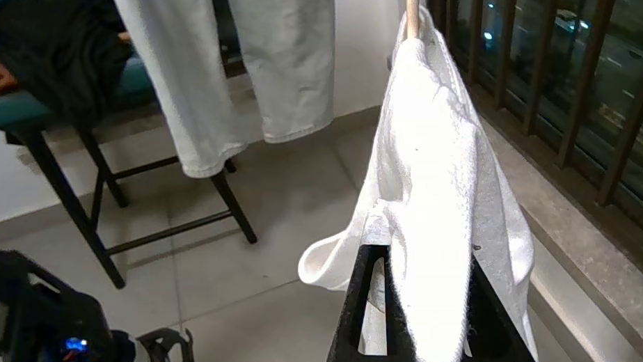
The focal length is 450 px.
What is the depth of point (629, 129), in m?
0.760
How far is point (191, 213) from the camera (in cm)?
137.9
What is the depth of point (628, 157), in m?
0.794
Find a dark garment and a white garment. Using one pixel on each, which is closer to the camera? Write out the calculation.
Dark garment: pixel (60, 49), depth: about 90.3 cm
White garment: pixel (159, 4), depth: about 73.2 cm
Compare the depths: 73.2 < 90.3
Answer: white garment
